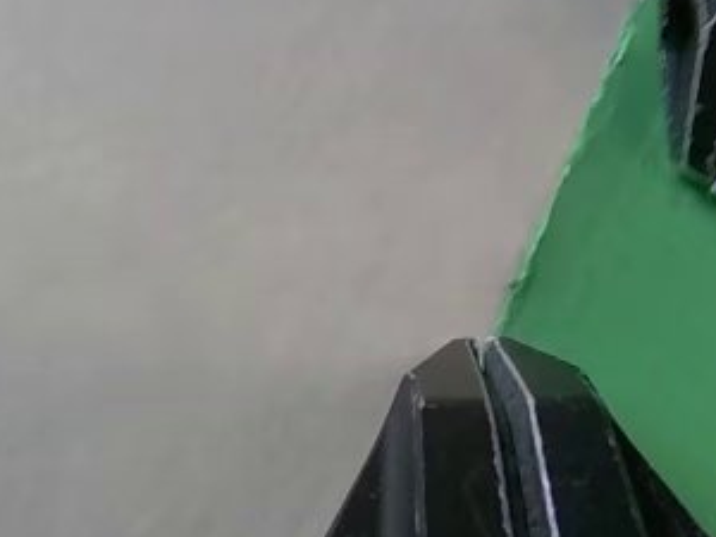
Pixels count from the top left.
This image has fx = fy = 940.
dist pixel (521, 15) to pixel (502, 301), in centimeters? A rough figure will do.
4 centimeters

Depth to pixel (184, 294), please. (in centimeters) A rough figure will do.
11 centimeters

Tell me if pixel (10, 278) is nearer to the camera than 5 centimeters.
No

